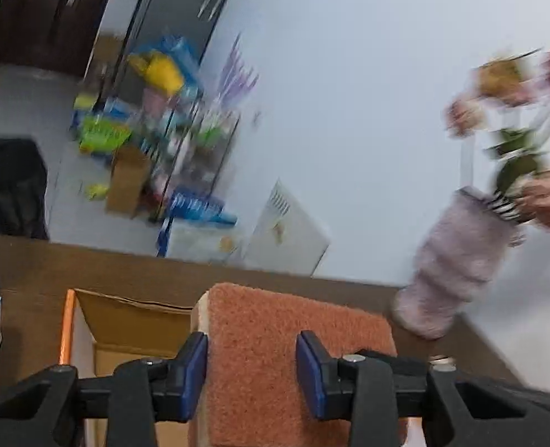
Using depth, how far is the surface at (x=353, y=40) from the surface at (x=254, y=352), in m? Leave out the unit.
1.387
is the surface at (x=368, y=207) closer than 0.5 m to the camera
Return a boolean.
false
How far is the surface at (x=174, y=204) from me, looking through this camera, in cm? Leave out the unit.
183.0
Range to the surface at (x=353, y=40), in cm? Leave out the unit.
132.0
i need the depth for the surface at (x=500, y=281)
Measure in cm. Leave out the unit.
75.8
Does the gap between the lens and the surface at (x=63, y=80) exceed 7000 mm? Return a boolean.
false
